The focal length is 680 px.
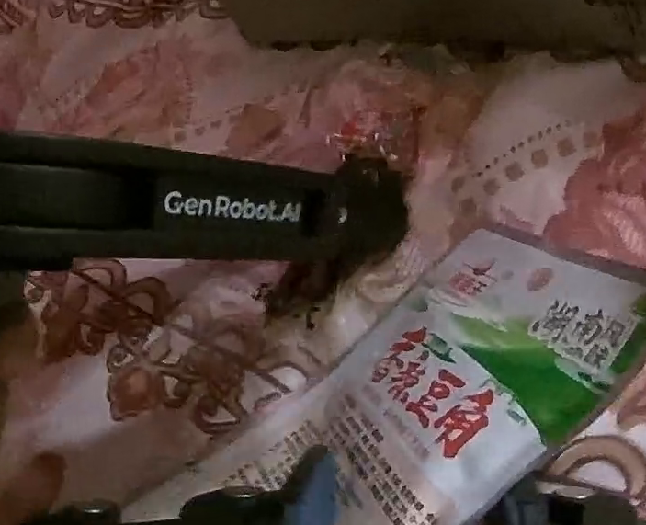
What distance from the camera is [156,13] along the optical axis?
1.177 feet

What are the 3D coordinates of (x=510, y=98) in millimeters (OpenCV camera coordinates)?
(63, -57, 225)

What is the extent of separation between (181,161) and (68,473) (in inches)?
5.69

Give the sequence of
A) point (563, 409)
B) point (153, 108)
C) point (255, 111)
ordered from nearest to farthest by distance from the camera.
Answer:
point (563, 409) < point (255, 111) < point (153, 108)

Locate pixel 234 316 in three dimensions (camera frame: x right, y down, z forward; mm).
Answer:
(-29, 18, 225)

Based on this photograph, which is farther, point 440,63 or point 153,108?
point 153,108

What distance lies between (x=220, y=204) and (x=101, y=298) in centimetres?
14.6

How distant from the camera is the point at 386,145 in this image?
0.783ft

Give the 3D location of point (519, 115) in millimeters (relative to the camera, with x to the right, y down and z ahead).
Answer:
(65, -50, 219)

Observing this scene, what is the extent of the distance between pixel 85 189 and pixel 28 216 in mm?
11

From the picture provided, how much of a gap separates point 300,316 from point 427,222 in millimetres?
50

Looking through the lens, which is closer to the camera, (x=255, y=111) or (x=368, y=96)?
(x=368, y=96)

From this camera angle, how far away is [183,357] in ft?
0.739

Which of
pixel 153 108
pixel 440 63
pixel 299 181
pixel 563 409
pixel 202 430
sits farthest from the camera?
pixel 153 108

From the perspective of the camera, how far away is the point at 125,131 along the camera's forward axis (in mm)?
317

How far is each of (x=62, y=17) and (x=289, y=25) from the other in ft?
0.608

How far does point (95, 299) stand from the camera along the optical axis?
25.7 cm

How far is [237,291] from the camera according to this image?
0.230 meters

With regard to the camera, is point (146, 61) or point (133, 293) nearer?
point (133, 293)

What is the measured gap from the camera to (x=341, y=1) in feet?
0.849

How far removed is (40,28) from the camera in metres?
0.404

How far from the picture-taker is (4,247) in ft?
0.350

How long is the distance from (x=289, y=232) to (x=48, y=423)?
14.5 centimetres
